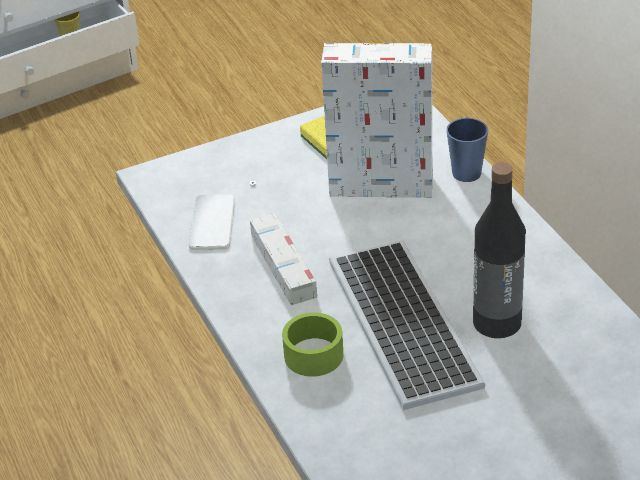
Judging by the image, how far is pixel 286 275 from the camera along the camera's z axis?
2.405 meters

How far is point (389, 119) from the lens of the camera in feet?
8.199

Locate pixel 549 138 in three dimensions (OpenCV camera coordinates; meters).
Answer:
(0.466, -0.206, 3.038)

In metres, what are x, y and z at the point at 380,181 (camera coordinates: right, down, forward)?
(0.104, -0.101, 2.584)

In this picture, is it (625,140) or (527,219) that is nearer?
(527,219)

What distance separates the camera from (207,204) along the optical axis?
2.603 meters

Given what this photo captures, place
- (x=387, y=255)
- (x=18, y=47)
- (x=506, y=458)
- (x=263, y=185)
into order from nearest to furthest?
1. (x=506, y=458)
2. (x=387, y=255)
3. (x=263, y=185)
4. (x=18, y=47)

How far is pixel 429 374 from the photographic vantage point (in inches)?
88.29

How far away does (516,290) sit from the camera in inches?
89.27

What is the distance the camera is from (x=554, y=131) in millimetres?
3009

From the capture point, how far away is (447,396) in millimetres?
2220

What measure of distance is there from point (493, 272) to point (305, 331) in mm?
311

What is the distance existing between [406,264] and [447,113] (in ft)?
6.679

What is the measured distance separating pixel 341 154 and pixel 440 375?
1.611 ft

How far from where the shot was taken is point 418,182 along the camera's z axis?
2578 millimetres

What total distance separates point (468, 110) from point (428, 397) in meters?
2.318

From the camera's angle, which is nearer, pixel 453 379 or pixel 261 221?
pixel 453 379
